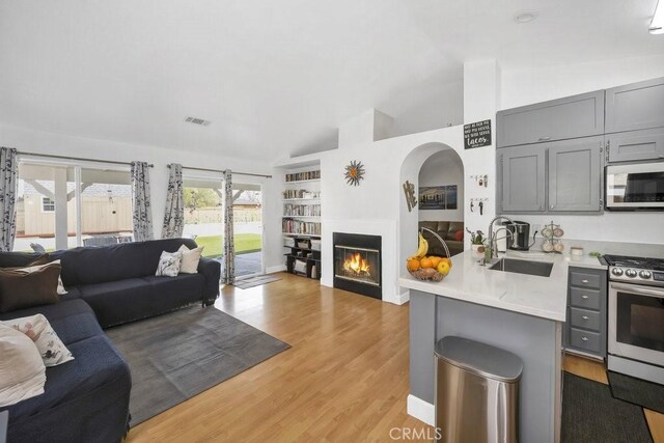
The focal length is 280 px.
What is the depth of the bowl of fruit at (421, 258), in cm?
175.8
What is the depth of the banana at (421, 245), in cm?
198.3
